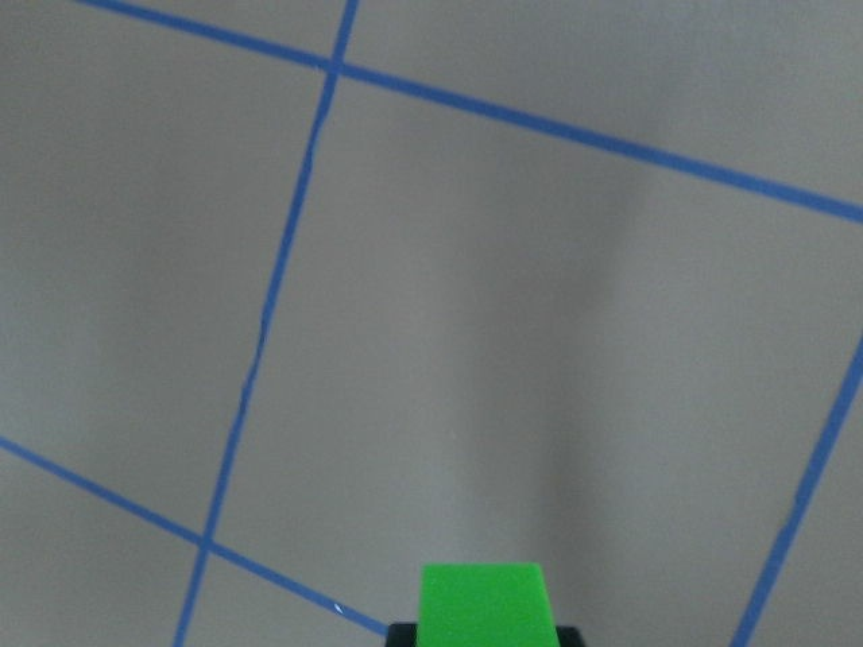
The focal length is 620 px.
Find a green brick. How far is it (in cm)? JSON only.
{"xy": [475, 605], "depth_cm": 14.5}
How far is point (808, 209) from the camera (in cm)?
39.3
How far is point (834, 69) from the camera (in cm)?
38.3
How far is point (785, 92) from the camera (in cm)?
39.0
